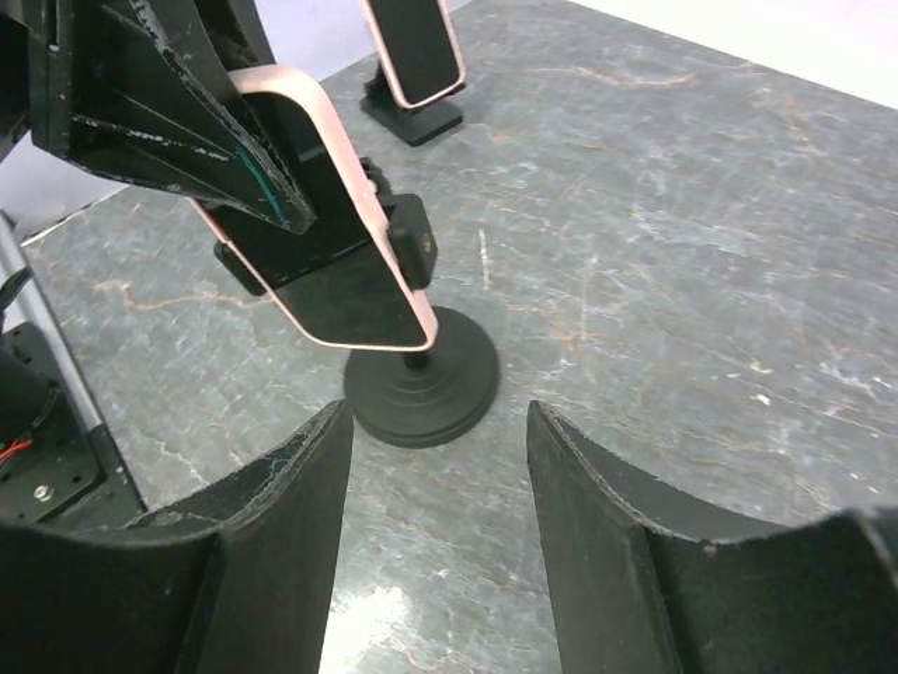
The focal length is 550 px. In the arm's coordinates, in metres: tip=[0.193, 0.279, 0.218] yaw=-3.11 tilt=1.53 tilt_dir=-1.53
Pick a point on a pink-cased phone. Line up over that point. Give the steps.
Pink-cased phone: at (282, 80)
Going straight down, the gripper lands at: (491, 595)
Gap right in the picture ≈ -0.039 m
Gap up in the picture ≈ 0.086 m
Picture right, in the arm's axes = (cos(yaw), sin(yaw)) = (cos(-3.11), sin(-3.11)) = (-1.000, -0.032)
Picture up, in the arm's axes = (-sin(yaw), cos(yaw)) = (0.032, -1.000)
Move = gap right × picture right + gap up × picture up = -0.039 × (-1.000, -0.032) + 0.086 × (0.032, -1.000) = (0.042, -0.085) m
Target = tip + move = (0.193, 0.279) + (0.042, -0.085) = (0.235, 0.194) m
Length of the move = √(0.042² + (-0.085)²) = 0.095 m
Already lined up (within 0.02 m)? 0.095 ≥ 0.02, so no
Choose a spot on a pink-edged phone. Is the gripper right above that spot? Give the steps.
Pink-edged phone: at (331, 277)
Going straight down, the gripper lands at: (491, 595)
Gap right in the picture ≈ -0.052 m
Gap up in the picture ≈ 0.093 m
Picture right, in the arm's axes = (cos(yaw), sin(yaw)) = (cos(-3.11), sin(-3.11)) = (-1.000, -0.032)
Picture up, in the arm's axes = (-sin(yaw), cos(yaw)) = (0.032, -1.000)
Move = gap right × picture right + gap up × picture up = -0.052 × (-1.000, -0.032) + 0.093 × (0.032, -1.000) = (0.055, -0.091) m
Target = tip + move = (0.193, 0.279) + (0.055, -0.091) = (0.248, 0.188) m
Length of the move = √(0.055² + (-0.091)²) = 0.106 m
Lined up (within 0.02 m)? 0.106 ≥ 0.02, so no
